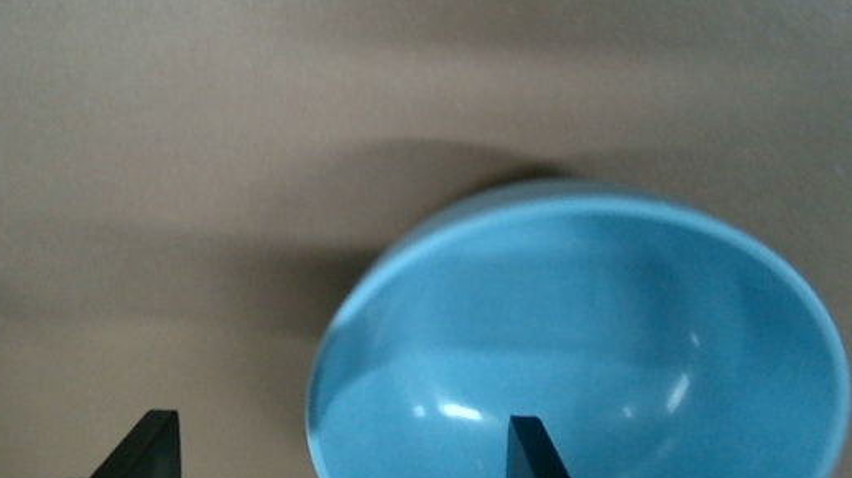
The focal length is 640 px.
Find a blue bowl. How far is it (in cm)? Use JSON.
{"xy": [676, 357], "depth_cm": 20.2}
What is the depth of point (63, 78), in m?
0.189
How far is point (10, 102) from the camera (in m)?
0.194
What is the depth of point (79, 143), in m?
0.198
